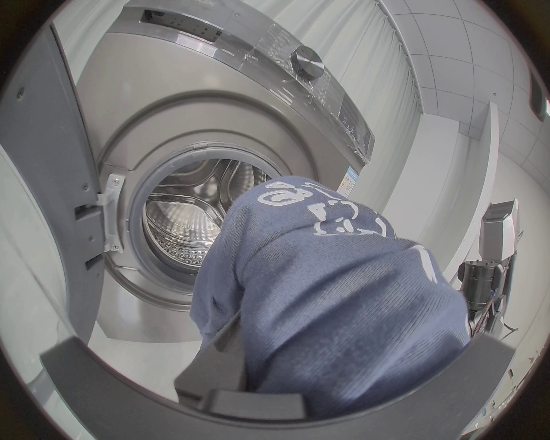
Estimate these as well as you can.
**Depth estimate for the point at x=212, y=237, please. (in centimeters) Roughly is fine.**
Around 57 centimeters.

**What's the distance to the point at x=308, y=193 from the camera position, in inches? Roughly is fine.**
The depth is 4 inches.

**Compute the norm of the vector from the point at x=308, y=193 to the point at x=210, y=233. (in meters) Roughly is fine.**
Roughly 0.54 meters.

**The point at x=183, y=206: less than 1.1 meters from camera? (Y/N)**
Y

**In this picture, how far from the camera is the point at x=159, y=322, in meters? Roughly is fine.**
About 0.28 meters from the camera.

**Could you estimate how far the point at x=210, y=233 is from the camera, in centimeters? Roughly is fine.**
56 centimeters or so.

